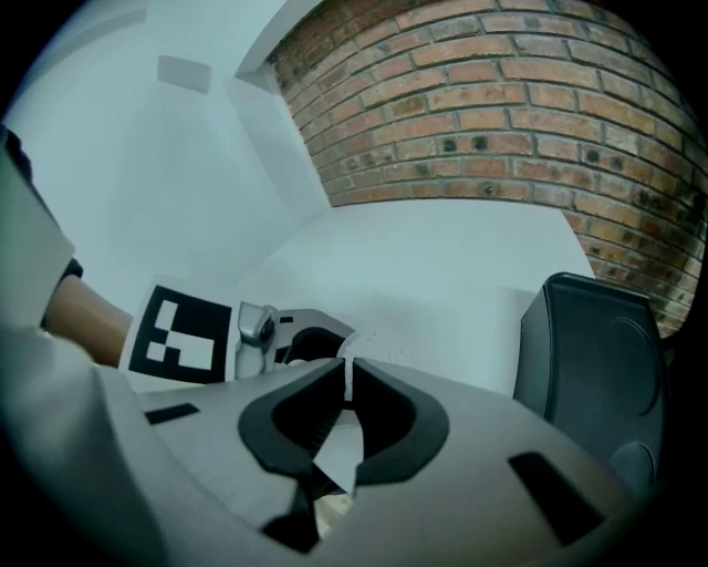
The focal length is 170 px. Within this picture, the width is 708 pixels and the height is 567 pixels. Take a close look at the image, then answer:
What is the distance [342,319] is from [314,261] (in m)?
0.210

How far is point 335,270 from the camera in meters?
0.359

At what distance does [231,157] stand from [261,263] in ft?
1.220

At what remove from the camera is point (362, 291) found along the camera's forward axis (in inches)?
11.27

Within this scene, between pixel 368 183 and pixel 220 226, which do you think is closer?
pixel 220 226

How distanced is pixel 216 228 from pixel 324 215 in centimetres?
41.1

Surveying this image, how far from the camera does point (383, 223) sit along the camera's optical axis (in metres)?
0.439

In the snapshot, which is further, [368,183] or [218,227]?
[368,183]

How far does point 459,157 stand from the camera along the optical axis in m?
0.327

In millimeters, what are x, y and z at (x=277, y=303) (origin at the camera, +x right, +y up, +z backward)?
(-170, -53, -349)

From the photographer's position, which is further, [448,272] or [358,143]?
[358,143]

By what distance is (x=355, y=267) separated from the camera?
34.1cm

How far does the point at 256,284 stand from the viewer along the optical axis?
17.83 inches

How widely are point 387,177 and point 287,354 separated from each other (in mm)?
553

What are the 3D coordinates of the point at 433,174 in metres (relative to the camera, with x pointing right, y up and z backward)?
(0.222, 0.296, -0.399)

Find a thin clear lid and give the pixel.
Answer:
[349,379]

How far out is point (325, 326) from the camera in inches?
6.59

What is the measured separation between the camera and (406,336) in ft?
0.661
